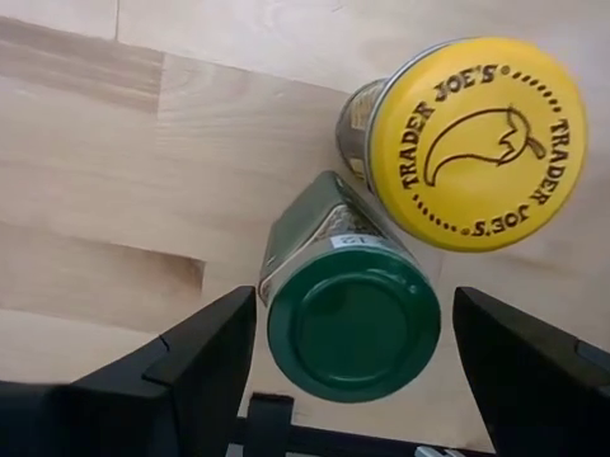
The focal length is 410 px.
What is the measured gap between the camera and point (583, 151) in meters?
0.088

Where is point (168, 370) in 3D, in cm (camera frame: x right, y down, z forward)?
(-2.1, 2.2, 6.3)

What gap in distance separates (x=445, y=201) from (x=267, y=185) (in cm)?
12.2

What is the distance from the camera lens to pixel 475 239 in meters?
0.094

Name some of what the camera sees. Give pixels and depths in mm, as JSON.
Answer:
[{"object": "yellow-lidded jar", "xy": [475, 140], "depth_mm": 89}, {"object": "green-lidded jar", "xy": [353, 323], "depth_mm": 101}]

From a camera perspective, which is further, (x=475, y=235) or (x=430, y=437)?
(x=430, y=437)

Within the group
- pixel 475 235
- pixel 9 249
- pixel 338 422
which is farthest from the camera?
pixel 338 422

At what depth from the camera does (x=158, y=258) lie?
0.694 ft

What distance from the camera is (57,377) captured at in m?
0.230

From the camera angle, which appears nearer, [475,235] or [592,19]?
[475,235]

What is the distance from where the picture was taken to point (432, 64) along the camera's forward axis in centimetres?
8.7

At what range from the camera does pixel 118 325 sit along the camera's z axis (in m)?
0.222

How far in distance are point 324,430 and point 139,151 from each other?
18.5 cm

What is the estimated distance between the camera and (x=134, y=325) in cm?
22.2

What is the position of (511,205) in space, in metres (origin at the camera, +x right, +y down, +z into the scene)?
(0.047, -0.005, 0.091)

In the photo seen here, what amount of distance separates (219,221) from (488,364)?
150 mm

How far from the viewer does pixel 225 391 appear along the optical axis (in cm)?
7.6

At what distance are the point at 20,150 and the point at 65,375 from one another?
12.3 cm
